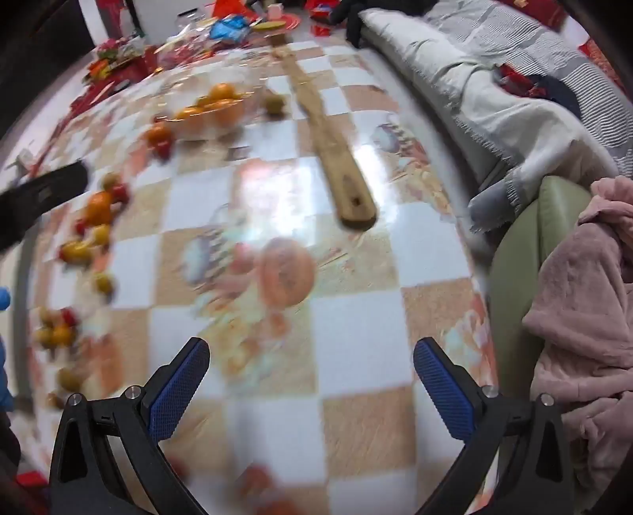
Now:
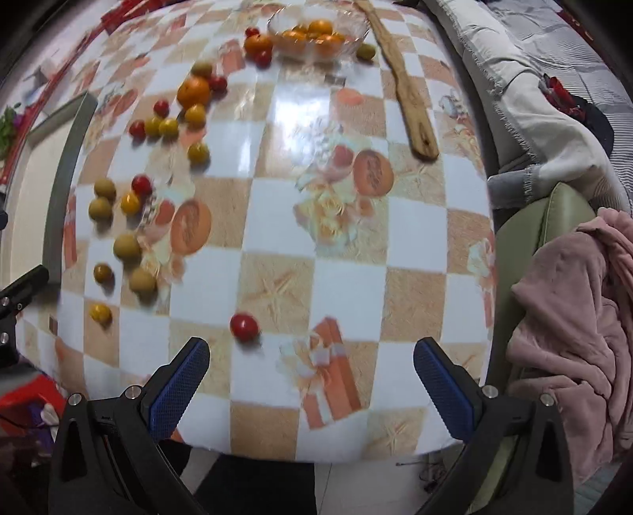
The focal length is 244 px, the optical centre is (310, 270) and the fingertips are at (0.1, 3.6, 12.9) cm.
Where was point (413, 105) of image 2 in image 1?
[334, 155]
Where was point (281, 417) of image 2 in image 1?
out of view
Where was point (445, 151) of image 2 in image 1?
[390, 202]
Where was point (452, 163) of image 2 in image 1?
[402, 215]
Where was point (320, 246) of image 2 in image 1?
[229, 384]
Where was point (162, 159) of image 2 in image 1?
[84, 287]
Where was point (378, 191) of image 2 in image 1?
[294, 296]
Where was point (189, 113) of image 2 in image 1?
[96, 234]
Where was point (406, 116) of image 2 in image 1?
[328, 172]
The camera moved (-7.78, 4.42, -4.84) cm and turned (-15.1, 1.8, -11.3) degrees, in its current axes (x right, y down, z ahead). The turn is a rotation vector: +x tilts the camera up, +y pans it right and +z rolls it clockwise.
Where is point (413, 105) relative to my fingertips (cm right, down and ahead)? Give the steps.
Match in image 1: (334, 155)
Lens distortion: too large to triangulate
Depth ~ 21.4 cm
Right of the camera ~ 11.8 cm
Down from the camera ~ -18.8 cm
From the fingertips = (right, down, depth) - fingertips = (11.8, -18.8, 21.4) - (0.1, 3.6, 12.9) = (11.7, -22.4, 8.5) cm
Between the fingers? no
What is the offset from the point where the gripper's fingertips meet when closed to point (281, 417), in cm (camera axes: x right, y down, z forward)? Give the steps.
Match in image 1: out of view, so can't triangulate
Depth ~ 18.8 cm
Right of the camera ~ -2.6 cm
Down from the camera ~ 13.1 cm
From the fingertips = (right, down, depth) - fingertips = (-2.6, 13.1, 18.8) - (0.1, 3.6, 12.9) = (-2.7, 9.5, 5.9) cm
Between the fingers? no
